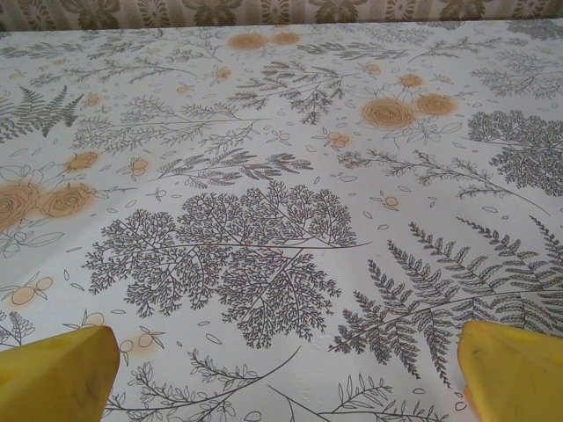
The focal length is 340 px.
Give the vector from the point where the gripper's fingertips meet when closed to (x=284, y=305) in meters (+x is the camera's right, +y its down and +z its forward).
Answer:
(-0.001, 0.013, 0.082)

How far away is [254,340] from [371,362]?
55mm

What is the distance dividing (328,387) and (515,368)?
0.094 m

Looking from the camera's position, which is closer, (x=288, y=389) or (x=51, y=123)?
(x=288, y=389)

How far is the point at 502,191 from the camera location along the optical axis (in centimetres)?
21.9

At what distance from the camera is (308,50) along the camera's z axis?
0.345 meters

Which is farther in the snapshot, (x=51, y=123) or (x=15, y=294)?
(x=51, y=123)

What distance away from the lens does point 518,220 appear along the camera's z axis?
0.203 meters

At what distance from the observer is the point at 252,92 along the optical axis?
0.300 meters

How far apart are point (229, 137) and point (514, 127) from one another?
0.713 feet

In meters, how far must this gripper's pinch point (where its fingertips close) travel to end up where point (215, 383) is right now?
0.079

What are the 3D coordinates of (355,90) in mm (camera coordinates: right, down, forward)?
(62, -104, 297)

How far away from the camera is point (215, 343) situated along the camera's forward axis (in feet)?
0.539

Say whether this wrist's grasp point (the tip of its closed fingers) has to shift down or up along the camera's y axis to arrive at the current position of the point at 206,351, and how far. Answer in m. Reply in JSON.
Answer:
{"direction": "down", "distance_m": 0.031}

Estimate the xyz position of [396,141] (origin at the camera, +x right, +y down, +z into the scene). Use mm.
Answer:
(83, -51, 252)

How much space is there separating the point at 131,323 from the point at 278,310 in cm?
7.4

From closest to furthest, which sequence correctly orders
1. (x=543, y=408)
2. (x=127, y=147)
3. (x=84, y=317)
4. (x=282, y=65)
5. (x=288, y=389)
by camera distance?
(x=543, y=408) < (x=288, y=389) < (x=84, y=317) < (x=127, y=147) < (x=282, y=65)

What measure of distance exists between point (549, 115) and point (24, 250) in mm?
381

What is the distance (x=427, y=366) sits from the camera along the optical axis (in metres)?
0.154

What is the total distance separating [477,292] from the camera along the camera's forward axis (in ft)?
0.576

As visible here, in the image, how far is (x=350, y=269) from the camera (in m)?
0.187

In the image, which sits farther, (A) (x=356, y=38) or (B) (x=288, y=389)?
(A) (x=356, y=38)

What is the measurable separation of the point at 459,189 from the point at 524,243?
0.160 ft

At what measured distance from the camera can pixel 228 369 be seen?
156mm

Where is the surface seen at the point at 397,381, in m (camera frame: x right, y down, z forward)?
(0.050, 0.075, 0.151)

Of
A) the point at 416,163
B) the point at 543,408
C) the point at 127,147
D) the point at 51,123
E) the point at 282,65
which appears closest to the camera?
the point at 543,408

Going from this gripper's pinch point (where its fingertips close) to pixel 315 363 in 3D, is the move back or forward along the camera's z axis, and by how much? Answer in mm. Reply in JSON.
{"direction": "forward", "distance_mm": 64}
